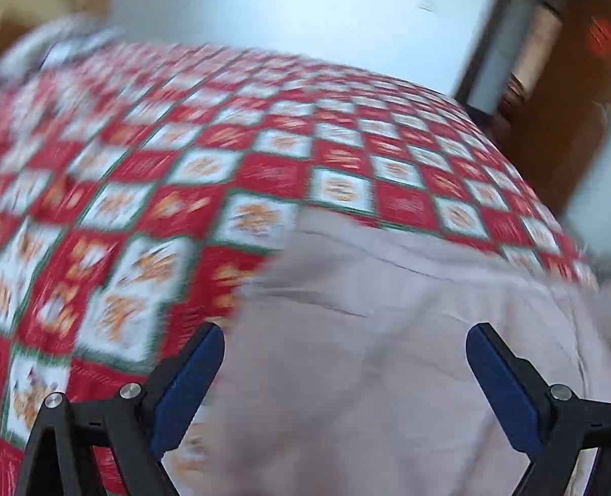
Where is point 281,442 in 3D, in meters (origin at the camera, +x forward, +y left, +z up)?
(0.175, 0.019, -0.125)

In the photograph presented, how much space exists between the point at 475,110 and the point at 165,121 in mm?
4124

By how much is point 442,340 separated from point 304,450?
146mm

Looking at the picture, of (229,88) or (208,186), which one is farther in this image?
(229,88)

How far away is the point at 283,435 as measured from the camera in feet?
0.583

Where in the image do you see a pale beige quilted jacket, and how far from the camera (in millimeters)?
(392,344), 235 millimeters

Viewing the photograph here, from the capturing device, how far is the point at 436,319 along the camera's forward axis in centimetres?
25.5

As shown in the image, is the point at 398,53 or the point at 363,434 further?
the point at 398,53

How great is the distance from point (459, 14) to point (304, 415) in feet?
7.573

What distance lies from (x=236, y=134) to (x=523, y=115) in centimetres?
268.9

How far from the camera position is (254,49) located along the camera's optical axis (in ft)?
3.356

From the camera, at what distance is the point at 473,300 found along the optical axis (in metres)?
0.277

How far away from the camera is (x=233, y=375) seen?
0.668ft

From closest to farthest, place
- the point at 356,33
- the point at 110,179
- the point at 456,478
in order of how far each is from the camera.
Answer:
the point at 456,478 → the point at 110,179 → the point at 356,33

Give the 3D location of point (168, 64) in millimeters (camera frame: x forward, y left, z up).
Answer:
(740, 421, 526)

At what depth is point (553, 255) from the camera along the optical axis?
0.407 meters

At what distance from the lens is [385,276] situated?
28.5cm

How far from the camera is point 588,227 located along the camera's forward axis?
4.665 ft
